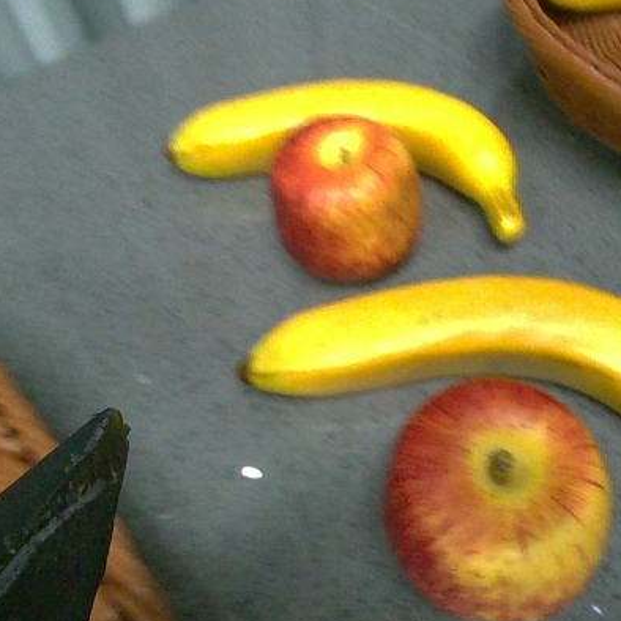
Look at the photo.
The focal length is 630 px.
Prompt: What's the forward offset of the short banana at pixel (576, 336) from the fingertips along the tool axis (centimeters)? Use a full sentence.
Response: Depth-wise, along the approach, the short banana at pixel (576, 336) lies in front of the fingers by 11.8 cm.

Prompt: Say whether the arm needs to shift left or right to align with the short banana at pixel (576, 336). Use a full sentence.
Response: In this image, the short banana at pixel (576, 336) sits on the gripper's right.

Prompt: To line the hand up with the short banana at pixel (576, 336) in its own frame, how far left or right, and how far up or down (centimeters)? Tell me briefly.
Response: It's 8.7 cm to the right and 6.5 cm down.

